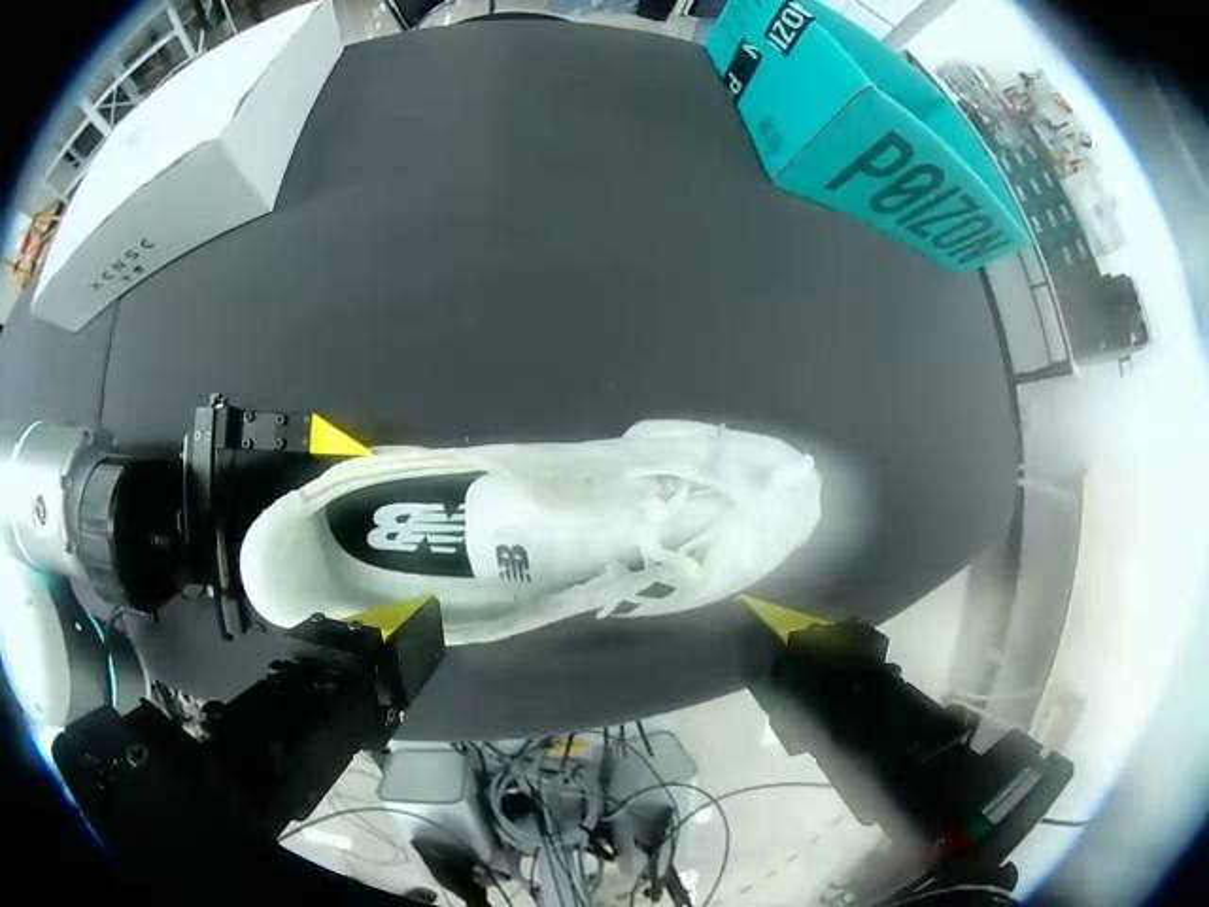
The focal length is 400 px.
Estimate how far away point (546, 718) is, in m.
0.23
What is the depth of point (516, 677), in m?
0.22
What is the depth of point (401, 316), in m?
0.22
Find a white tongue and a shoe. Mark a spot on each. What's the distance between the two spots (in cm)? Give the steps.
White tongue: pixel (531, 539), depth ≈ 14.3 cm
Shoe: pixel (652, 520), depth ≈ 15.4 cm
Difference in the image plane ≈ 4.6 cm
Depth difference = 15.4 − 14.3 = 1.1 cm
Distance = √(difference in the image plane² + depth difference²) = √(4.6² + 1.1²) = 4.7 cm
